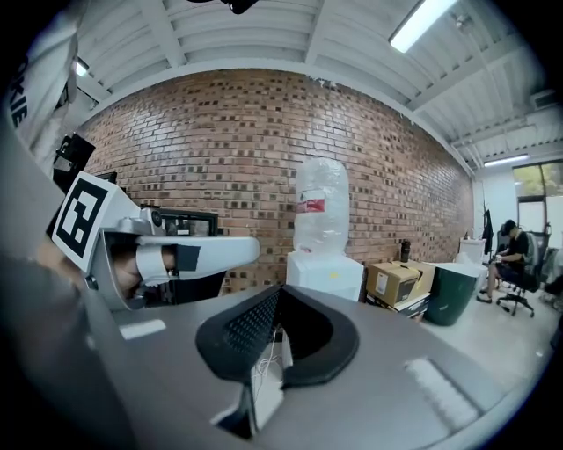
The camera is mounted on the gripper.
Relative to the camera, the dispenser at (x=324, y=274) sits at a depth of 0.484 m.
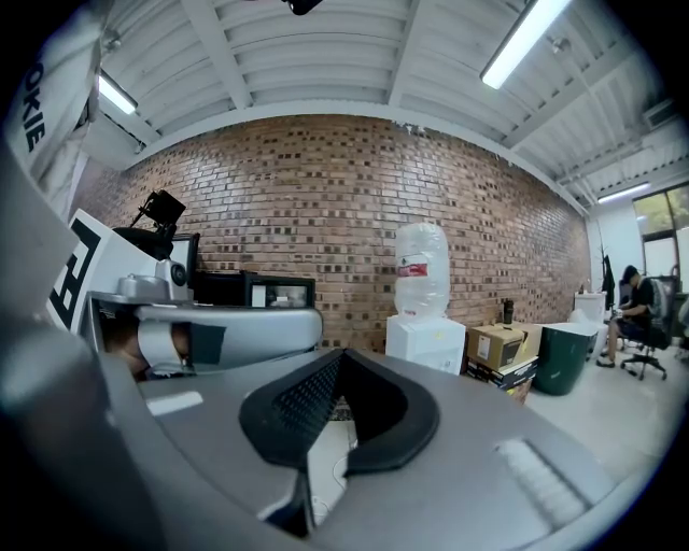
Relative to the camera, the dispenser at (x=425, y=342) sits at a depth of 0.594 m.
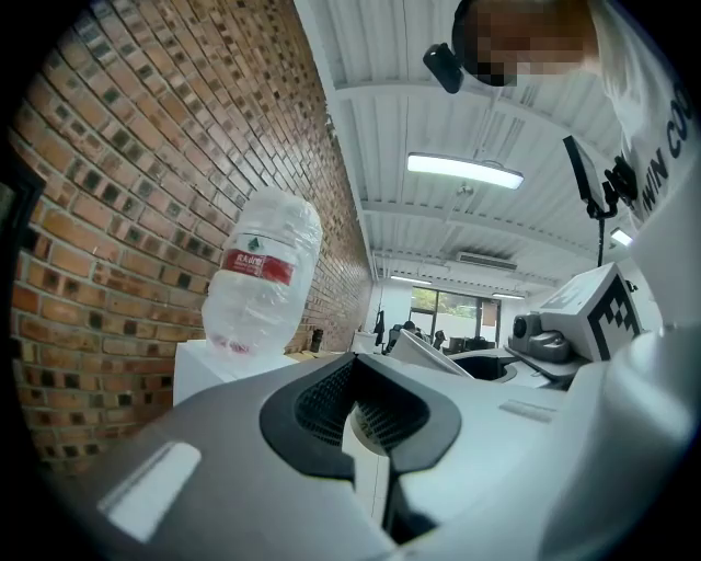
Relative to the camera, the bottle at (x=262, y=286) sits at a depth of 0.333 m.
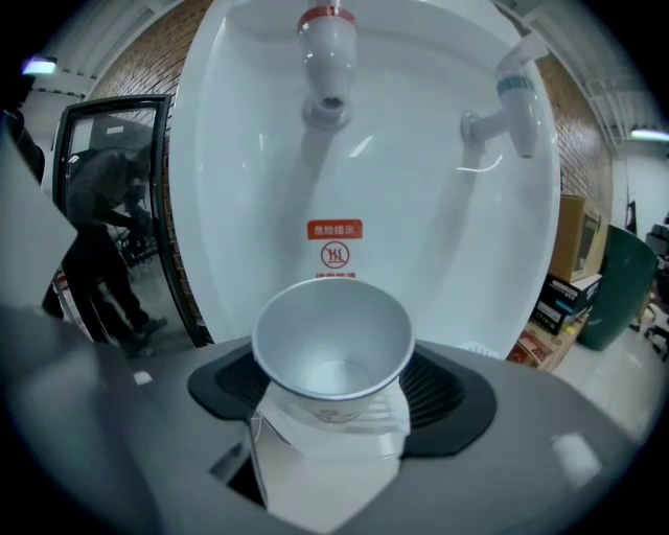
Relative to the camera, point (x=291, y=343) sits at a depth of 0.089 m.
